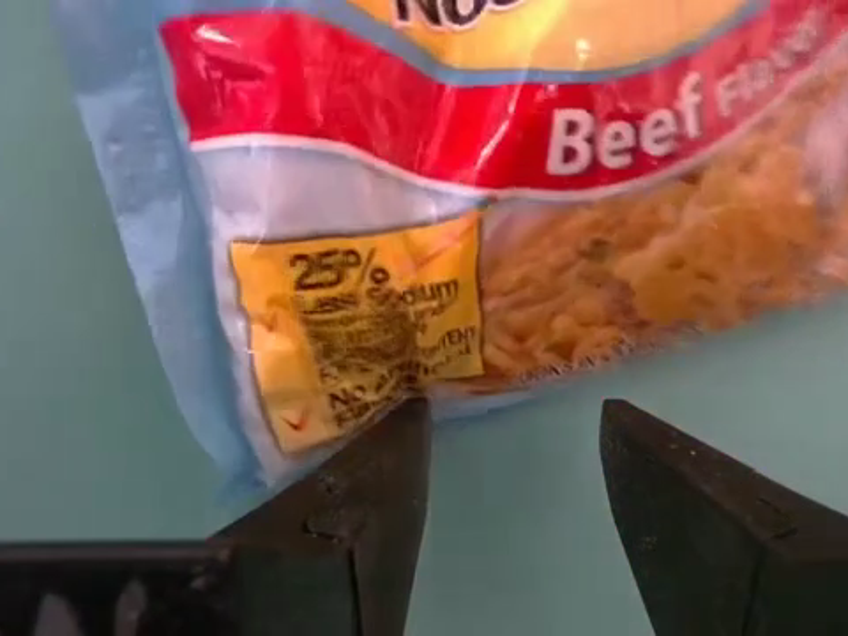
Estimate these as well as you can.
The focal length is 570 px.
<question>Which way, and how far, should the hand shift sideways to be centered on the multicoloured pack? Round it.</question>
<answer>1 cm to the left.</answer>
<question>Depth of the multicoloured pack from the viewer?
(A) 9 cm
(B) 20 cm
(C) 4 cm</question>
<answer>A</answer>
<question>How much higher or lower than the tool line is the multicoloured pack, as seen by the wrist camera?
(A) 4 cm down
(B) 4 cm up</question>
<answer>B</answer>
